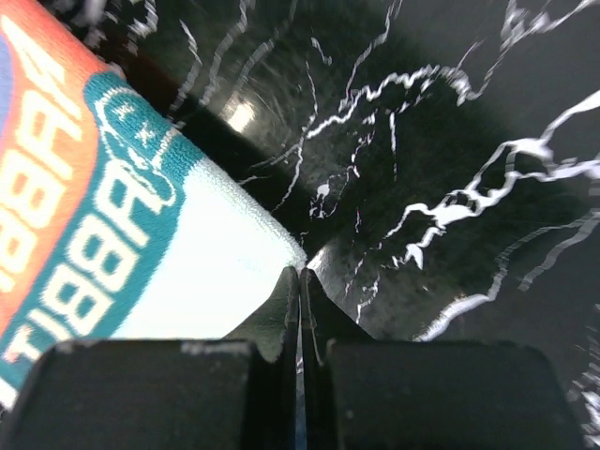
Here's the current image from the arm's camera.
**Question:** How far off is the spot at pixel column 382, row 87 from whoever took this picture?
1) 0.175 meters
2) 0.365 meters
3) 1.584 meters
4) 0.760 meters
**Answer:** 1

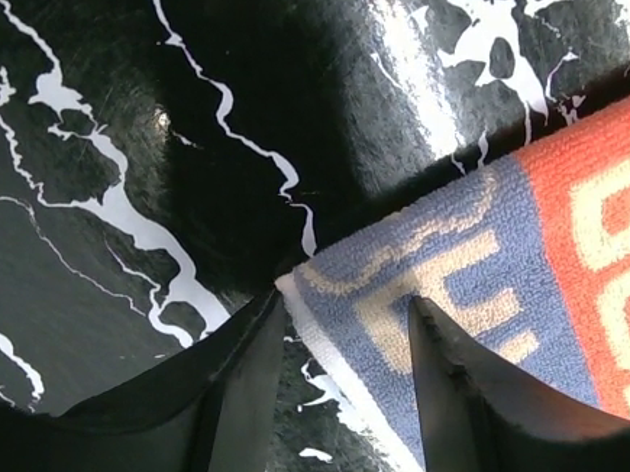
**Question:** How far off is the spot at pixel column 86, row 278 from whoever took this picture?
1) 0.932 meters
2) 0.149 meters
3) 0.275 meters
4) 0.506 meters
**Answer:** 2

